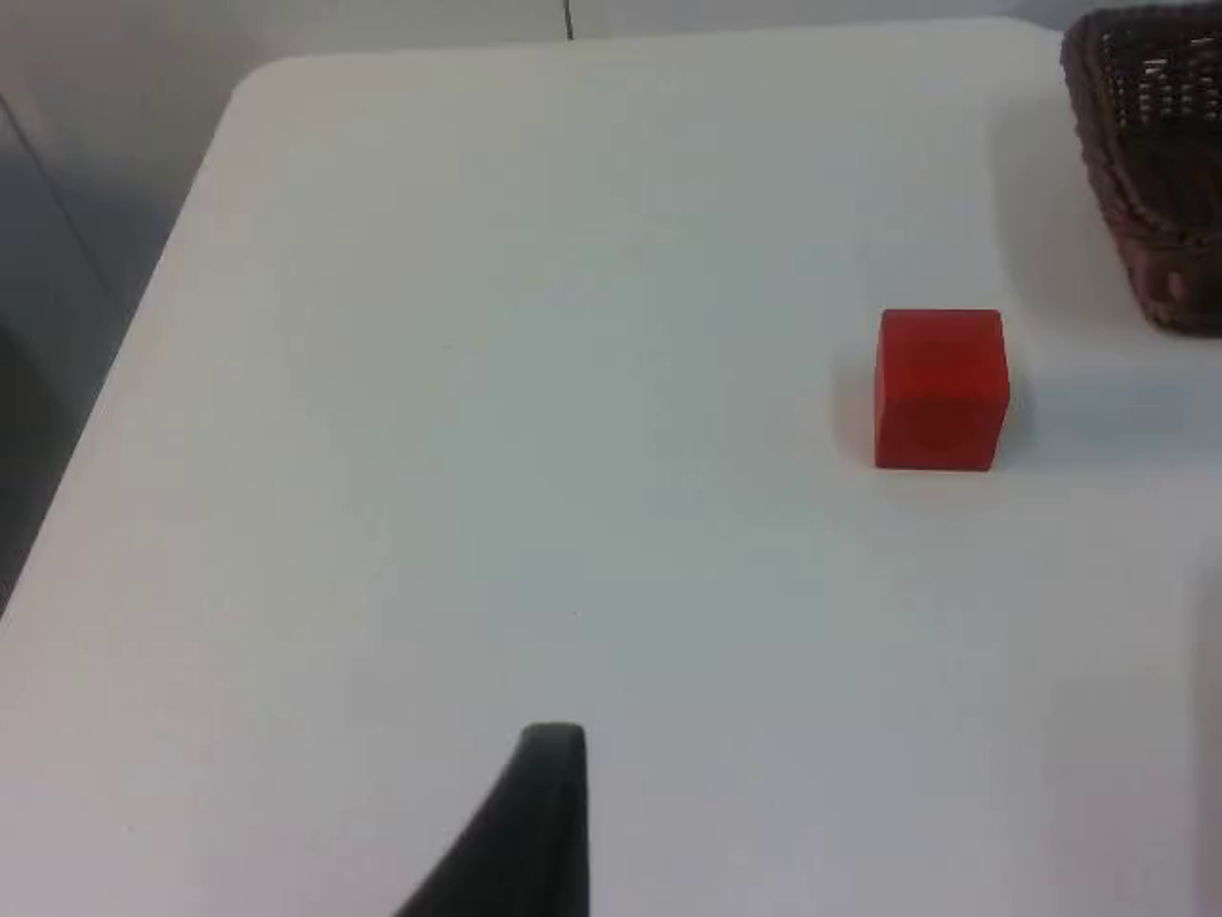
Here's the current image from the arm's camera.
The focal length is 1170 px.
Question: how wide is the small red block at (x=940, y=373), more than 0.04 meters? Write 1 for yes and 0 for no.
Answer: 1

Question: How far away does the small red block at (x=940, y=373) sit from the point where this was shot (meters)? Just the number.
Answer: 0.474

